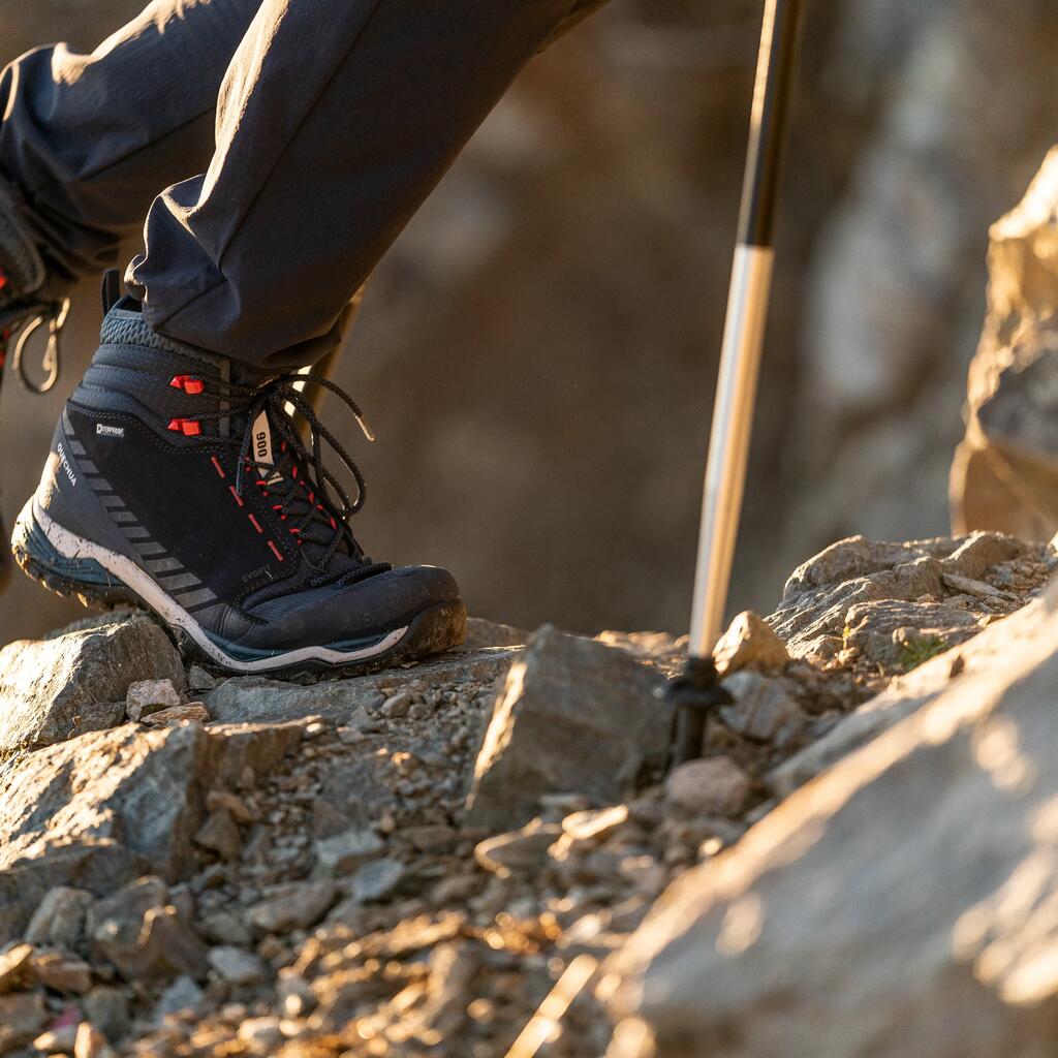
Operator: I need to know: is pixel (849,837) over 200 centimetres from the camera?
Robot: No.
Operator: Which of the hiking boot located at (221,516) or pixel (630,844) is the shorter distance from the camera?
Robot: Pixel (630,844).
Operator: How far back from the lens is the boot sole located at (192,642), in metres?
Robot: 1.429 metres.
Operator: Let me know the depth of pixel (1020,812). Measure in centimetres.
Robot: 90.8 centimetres.
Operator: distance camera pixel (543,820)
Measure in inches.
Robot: 42.9 inches.
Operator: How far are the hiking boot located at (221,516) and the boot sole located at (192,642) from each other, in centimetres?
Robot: 9.1 centimetres.
